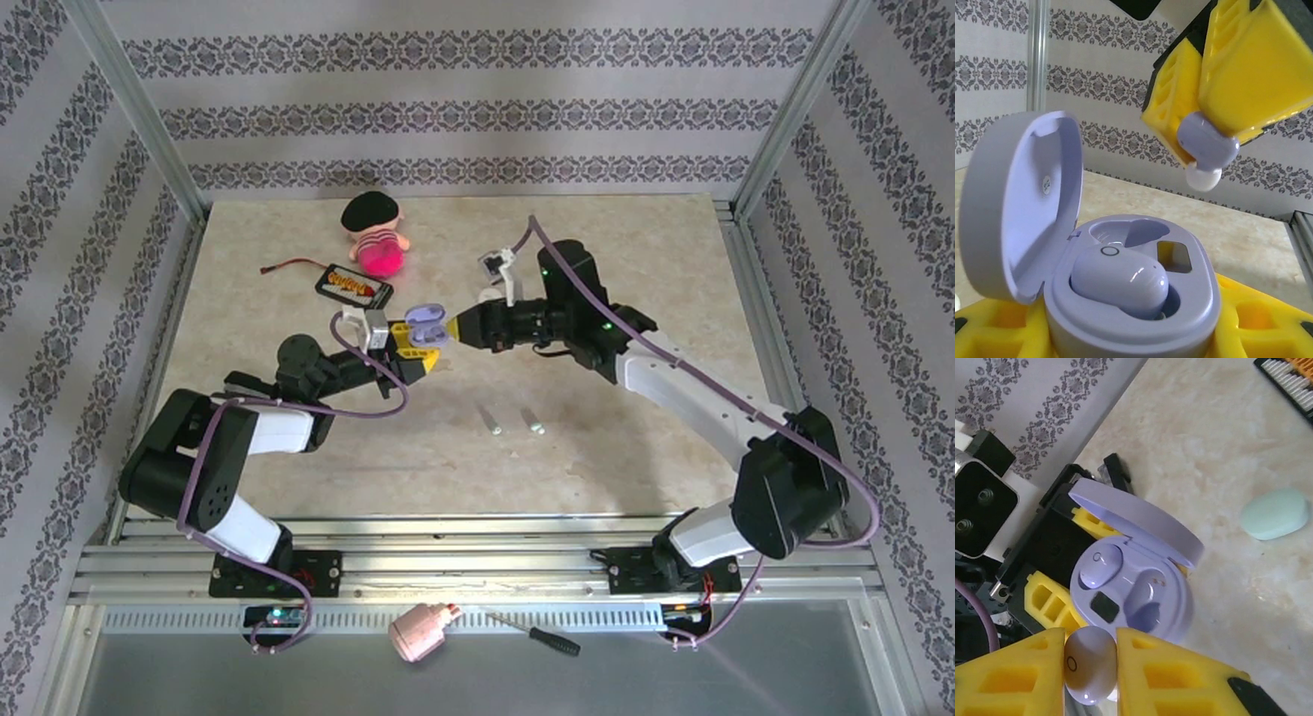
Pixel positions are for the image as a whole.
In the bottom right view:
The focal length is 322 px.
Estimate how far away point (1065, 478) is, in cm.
20.2
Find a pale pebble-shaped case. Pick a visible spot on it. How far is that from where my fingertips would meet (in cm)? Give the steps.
Where the fingertips would meet: at (1090, 644), depth ~ 9.3 cm
Pale pebble-shaped case: at (1274, 514), depth ~ 29.8 cm
Forward = object depth - fingertip depth = 29.8 - 9.3 = 20.5 cm
Right of the fingertips ~ 17.3 cm
Down from the fingertips ~ -4.4 cm
Straight-line distance = sqrt(forward**2 + right**2 + down**2) = sqrt(20.5**2 + 17.3**2 + (-4.4)**2) = 27.2 cm
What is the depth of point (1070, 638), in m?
0.088
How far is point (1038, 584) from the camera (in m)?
0.159
